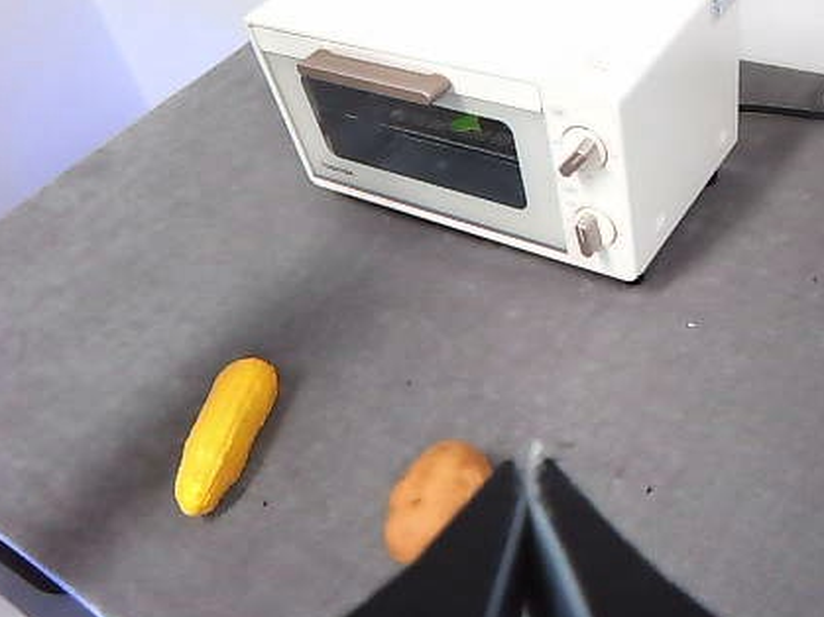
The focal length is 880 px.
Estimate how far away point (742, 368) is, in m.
0.670
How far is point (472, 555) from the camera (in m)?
0.097
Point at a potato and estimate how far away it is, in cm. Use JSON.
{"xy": [447, 474], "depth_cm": 57.8}
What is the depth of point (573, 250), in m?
0.718
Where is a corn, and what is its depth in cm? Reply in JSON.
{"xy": [236, 405], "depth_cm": 66.9}
